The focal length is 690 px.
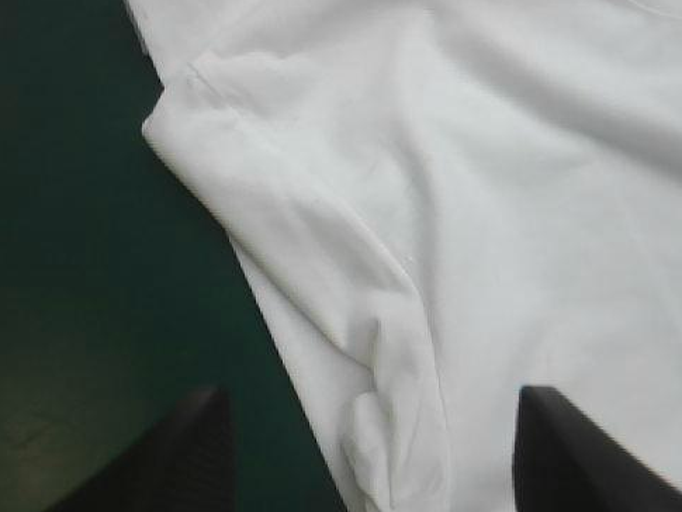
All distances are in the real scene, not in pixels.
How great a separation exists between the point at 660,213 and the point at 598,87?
62 mm

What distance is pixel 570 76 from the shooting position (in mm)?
302

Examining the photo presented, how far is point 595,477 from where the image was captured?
85 mm

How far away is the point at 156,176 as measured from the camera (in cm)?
29.7

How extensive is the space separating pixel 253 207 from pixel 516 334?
0.408 ft

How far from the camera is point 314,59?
0.297 m

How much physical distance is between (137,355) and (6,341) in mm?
52

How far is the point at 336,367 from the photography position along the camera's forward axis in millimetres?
295

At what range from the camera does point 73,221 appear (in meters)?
0.295

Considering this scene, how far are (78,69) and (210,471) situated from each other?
0.784ft

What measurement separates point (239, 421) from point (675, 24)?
257 mm

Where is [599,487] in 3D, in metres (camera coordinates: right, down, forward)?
(0.031, 0.028, 0.083)

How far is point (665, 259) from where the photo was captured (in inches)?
11.87

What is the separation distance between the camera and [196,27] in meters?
0.297

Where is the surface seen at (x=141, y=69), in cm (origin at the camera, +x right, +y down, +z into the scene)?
(-8.4, -7.9, 29.9)

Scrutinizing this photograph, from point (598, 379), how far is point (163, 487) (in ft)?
0.823

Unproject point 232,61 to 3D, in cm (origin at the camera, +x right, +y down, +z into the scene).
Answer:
(-4.5, -8.2, 29.5)

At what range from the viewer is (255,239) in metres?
0.292
